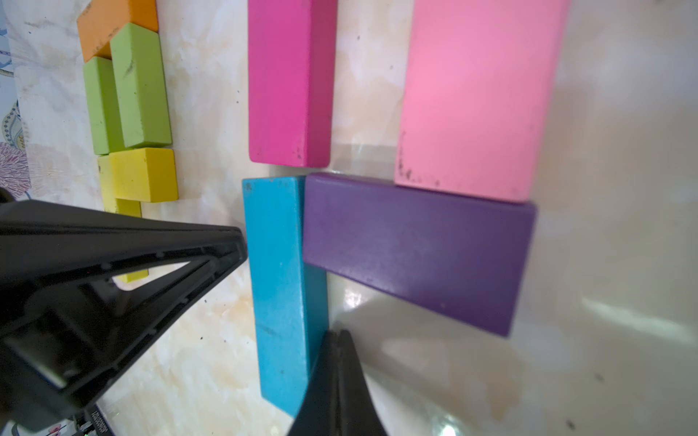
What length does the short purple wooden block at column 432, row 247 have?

Approx. 0.059 m.

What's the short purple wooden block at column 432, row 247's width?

Approx. 0.028 m.

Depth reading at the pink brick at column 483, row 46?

Approx. 0.051 m.

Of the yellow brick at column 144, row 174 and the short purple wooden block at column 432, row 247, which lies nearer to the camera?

The short purple wooden block.

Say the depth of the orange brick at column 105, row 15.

Approx. 0.148 m.

